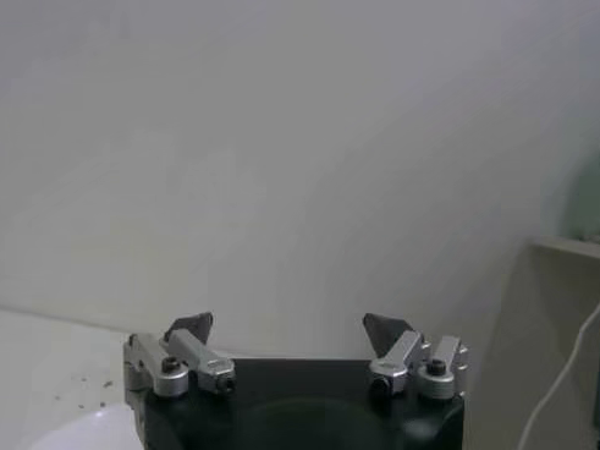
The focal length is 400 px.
From the viewpoint of this photo, the surface at column 28, row 17 is 0.555 meters away.
Given the surface at column 506, row 421 and the surface at column 73, row 147, the farther one from the lens is the surface at column 506, row 421.
The camera is separated from the surface at column 411, row 297 by 0.645 meters.
From the viewpoint of this photo, the surface at column 467, row 286 is 0.649 meters away.
The surface at column 44, row 86 has a depth from the camera of 0.567 meters.
